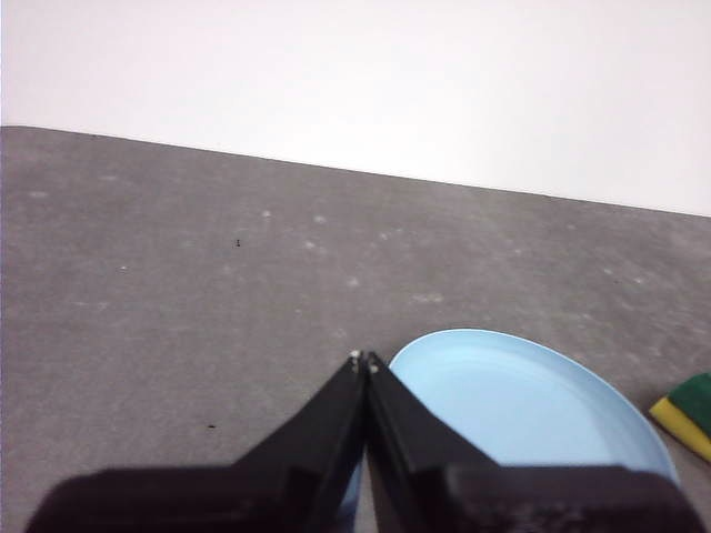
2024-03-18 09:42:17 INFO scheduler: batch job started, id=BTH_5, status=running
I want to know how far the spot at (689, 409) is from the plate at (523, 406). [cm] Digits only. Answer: 13.2
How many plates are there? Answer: One.
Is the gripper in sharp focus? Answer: No, it's blurry.
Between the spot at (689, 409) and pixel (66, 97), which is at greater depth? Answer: pixel (66, 97)
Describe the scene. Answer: A light blue plate rests on a mottled grey-brown surface, with a green and yellow sponge-like item at the right edge. Dark gripper fingers reach in from the bottom. The background is plain and whitish.
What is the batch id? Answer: BTH_5
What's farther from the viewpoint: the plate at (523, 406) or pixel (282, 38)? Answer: pixel (282, 38)
